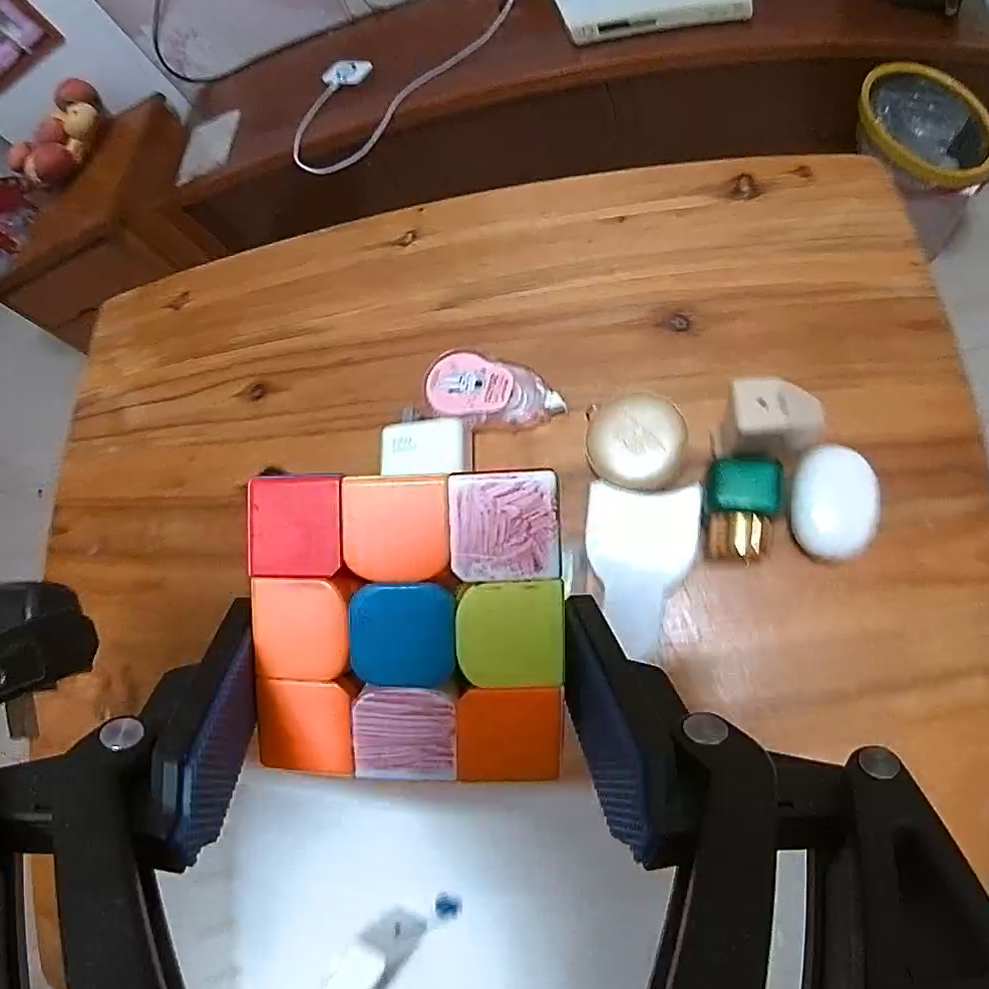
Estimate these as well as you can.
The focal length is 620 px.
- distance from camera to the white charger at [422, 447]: 31.6 centimetres
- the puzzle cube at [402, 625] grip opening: 1.7 centimetres
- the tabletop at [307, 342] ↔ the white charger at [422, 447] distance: 13.7 centimetres
